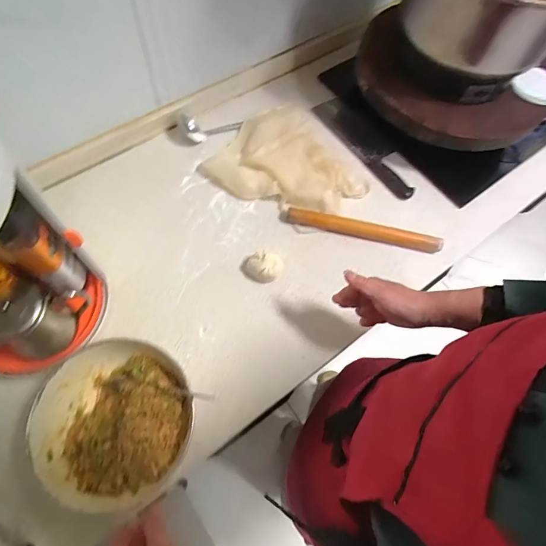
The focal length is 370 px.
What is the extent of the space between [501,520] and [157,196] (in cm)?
70.9

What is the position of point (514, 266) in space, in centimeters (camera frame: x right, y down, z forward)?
(95.3, -2.5, 148.5)

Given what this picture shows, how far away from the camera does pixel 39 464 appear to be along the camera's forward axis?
1.491 ft

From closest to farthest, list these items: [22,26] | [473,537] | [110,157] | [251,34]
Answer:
[473,537], [22,26], [110,157], [251,34]

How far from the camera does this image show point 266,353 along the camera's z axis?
1.948 ft

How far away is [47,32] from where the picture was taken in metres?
0.562

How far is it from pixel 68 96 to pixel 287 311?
1.798 feet

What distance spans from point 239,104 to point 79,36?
31.0 centimetres

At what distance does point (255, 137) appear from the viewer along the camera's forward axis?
71.2cm

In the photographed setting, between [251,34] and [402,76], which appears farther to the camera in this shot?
[251,34]

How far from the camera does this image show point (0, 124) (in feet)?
2.118

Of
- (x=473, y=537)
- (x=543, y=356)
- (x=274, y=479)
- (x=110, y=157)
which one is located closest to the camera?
(x=473, y=537)

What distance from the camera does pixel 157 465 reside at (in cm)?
46.8

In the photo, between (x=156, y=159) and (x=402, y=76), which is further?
(x=156, y=159)

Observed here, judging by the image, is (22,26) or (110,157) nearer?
(22,26)

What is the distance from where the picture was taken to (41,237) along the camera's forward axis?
45.9 cm

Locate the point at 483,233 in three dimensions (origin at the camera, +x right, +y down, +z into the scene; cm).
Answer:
(38.3, -7.2, 68.4)

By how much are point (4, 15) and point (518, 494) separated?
0.802m

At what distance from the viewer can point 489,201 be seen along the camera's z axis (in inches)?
27.34

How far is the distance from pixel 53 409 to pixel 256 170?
49.8 cm

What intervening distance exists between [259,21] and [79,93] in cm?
39.1

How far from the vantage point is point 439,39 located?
1.953ft

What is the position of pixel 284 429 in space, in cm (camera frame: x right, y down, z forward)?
(3.8, 51.9, 123.6)
